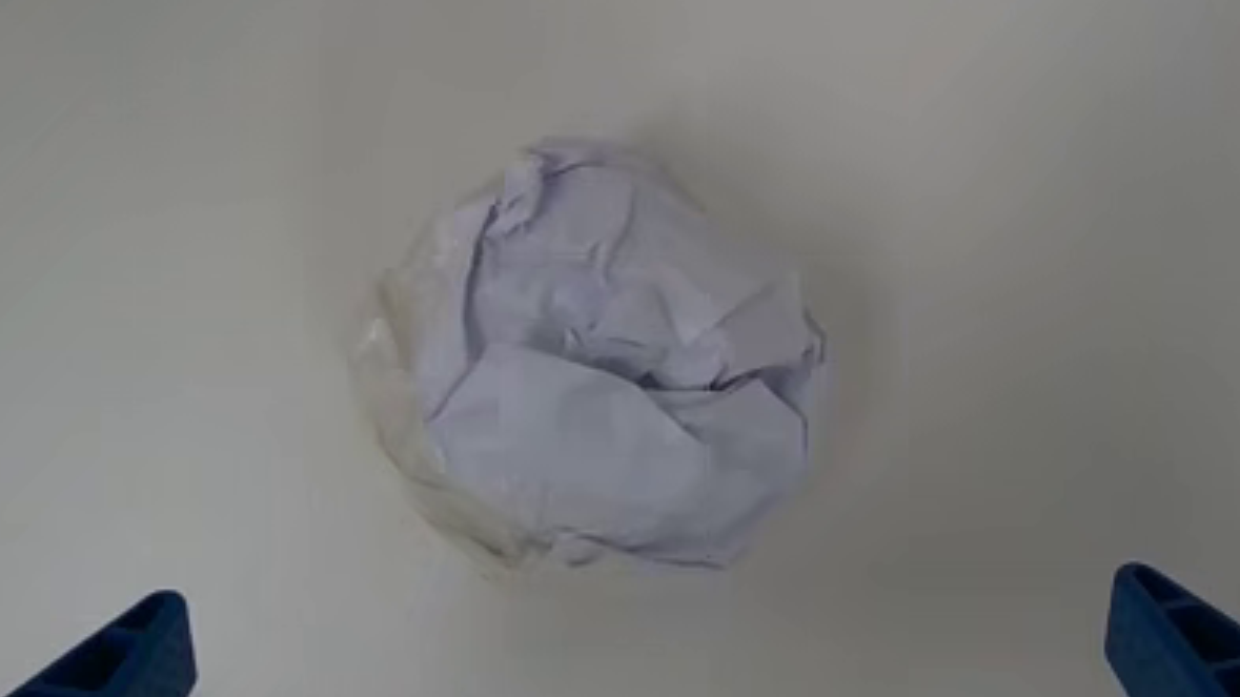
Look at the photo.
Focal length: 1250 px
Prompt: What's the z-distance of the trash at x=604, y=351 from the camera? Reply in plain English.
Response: The trash at x=604, y=351 sits 16.6 cm from the camera.

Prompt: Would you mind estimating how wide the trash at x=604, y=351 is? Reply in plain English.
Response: The trash at x=604, y=351 measures 6.5 cm across.

